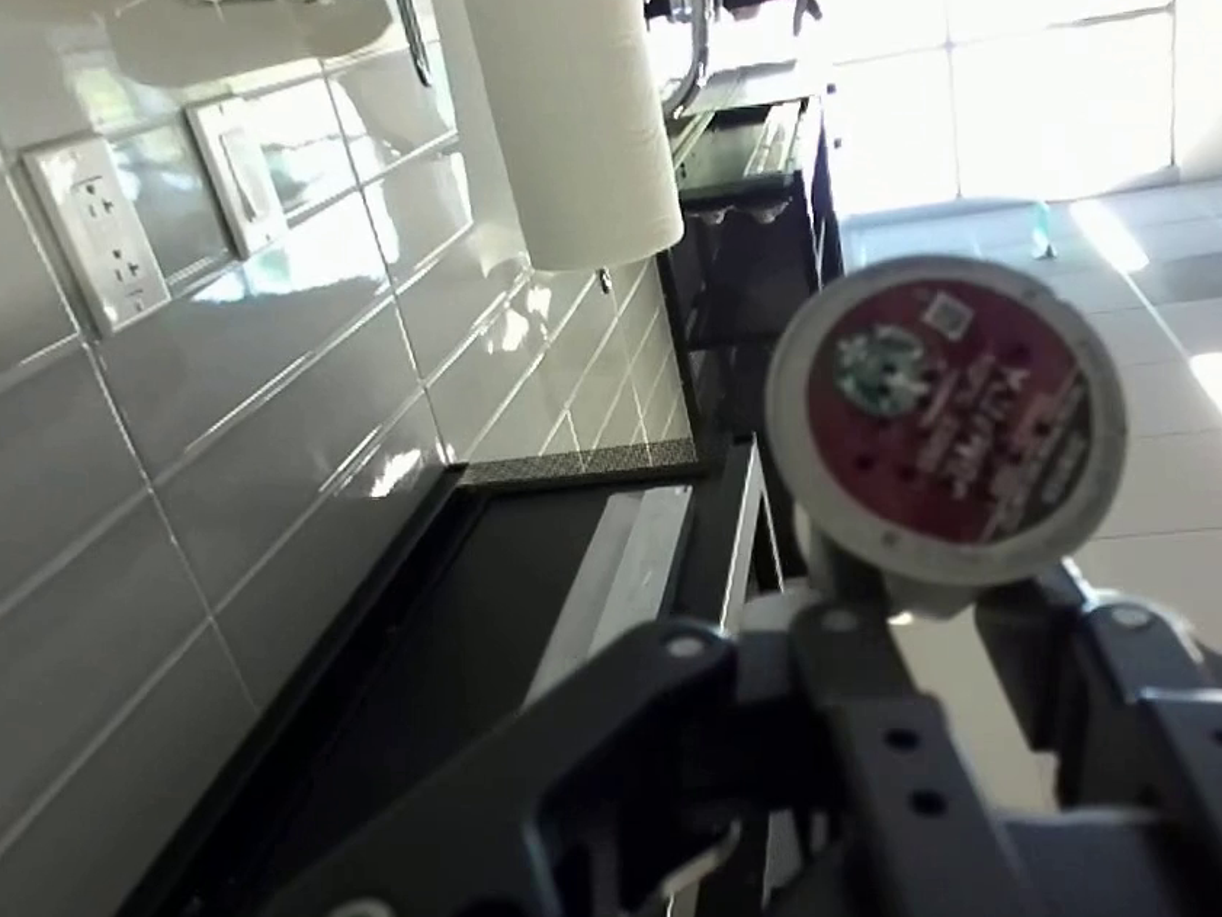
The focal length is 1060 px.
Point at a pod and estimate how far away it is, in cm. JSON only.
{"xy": [948, 417], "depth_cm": 13.6}
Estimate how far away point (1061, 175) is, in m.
4.543
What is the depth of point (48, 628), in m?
0.586
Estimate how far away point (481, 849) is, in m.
0.089
